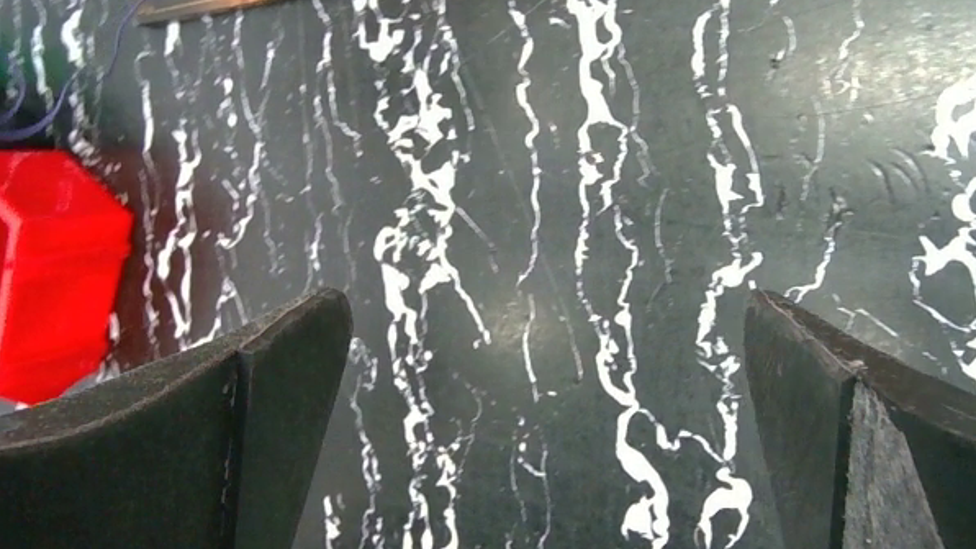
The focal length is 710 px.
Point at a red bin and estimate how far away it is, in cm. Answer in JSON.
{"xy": [23, 226], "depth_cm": 44.4}
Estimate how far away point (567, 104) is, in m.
0.34
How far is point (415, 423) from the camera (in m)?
0.40
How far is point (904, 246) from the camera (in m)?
0.27
